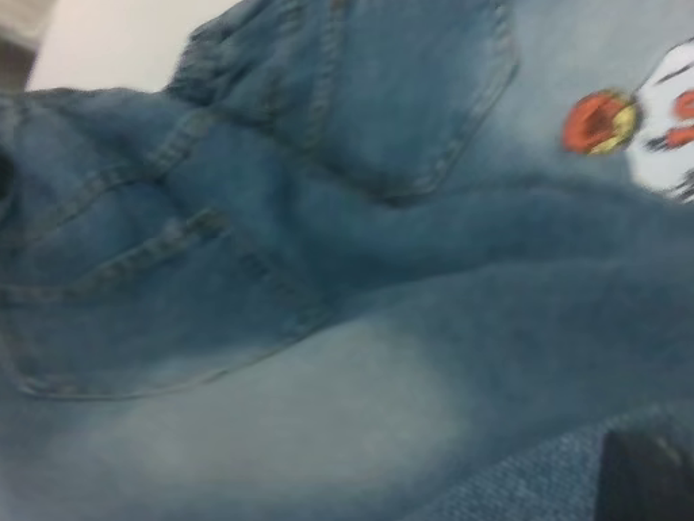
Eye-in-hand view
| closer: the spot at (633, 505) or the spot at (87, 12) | spot at (633, 505) |
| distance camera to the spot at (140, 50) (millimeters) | 677 |
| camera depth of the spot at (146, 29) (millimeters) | 680 |
